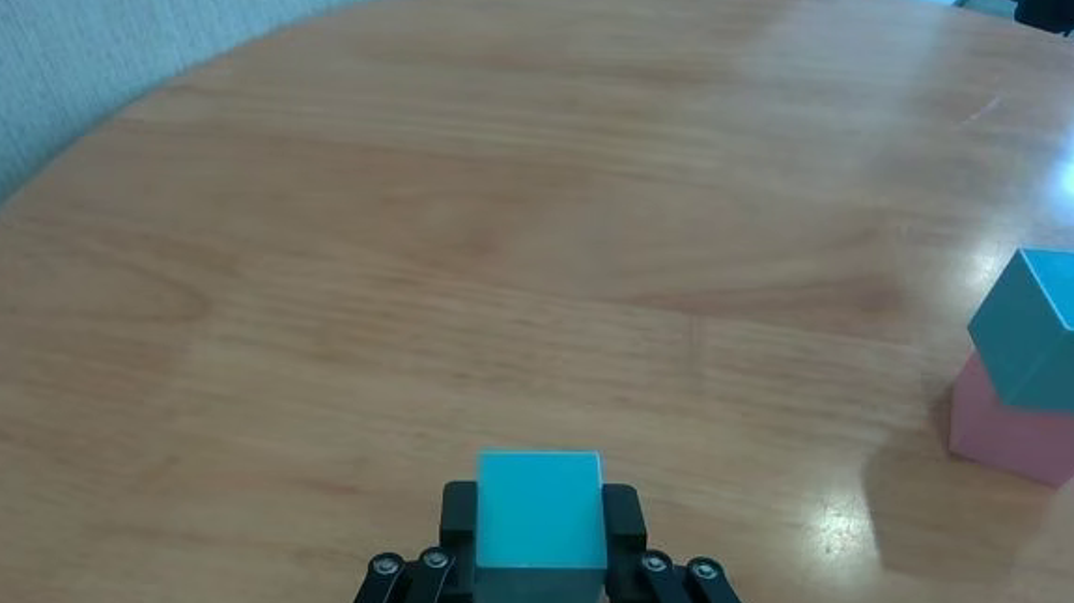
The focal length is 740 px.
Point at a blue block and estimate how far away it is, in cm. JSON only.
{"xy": [1035, 325], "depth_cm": 18.0}
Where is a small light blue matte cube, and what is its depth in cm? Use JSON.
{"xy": [542, 531], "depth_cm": 16.7}
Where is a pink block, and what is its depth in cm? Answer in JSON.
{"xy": [1045, 447], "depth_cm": 19.9}
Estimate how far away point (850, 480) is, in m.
0.21
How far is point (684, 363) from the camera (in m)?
0.24
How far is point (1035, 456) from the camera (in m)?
0.20
